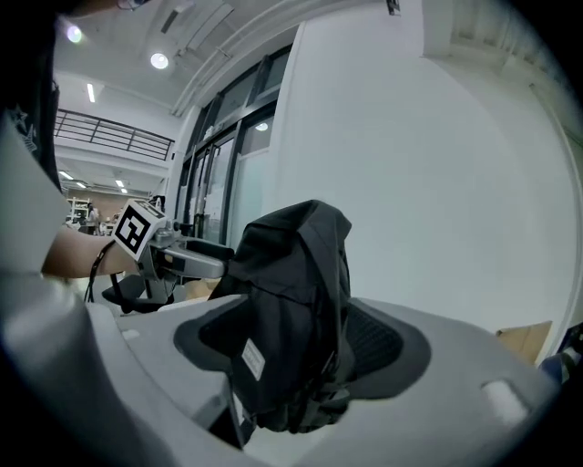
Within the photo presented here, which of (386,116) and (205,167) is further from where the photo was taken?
(205,167)

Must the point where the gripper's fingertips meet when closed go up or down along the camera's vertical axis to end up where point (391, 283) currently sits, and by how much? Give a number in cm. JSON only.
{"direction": "down", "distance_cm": 16.6}

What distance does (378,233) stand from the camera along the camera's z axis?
529 mm

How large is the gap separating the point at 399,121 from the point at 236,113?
204.0cm

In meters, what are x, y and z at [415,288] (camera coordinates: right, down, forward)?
(0.502, 0.236, 0.425)

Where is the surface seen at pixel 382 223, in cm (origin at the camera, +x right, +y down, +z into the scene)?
(37.8, -3.3, 52.2)

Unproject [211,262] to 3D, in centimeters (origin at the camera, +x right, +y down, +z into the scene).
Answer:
(-12.0, 4.7, 18.6)

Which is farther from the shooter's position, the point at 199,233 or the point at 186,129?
the point at 186,129

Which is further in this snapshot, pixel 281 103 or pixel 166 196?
pixel 166 196

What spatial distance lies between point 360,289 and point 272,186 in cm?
71.9

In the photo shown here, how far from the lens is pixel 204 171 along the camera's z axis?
1890 millimetres

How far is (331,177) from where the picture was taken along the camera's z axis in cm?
64.6

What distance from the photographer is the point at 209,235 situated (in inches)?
69.53

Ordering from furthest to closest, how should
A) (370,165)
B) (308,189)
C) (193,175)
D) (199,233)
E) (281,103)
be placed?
(193,175) > (199,233) > (281,103) > (308,189) > (370,165)

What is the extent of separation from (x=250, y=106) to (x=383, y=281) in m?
2.236

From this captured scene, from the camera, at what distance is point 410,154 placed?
45.0 centimetres

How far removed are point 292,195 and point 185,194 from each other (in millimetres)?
2603

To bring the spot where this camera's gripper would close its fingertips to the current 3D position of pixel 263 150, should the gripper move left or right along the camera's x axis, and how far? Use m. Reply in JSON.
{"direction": "left", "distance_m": 0.302}

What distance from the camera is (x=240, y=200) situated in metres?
1.482

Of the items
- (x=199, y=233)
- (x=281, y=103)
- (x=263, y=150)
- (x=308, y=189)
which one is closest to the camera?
(x=308, y=189)

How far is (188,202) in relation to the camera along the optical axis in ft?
7.334

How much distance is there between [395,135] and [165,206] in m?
3.939

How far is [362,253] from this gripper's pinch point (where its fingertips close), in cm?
55.2

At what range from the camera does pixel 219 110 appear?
2279 millimetres

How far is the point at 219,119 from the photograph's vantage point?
2118 millimetres

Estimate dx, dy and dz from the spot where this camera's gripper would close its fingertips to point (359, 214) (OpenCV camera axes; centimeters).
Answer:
(30.4, -12.4, 46.8)

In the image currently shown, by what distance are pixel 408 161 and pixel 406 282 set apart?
0.512m
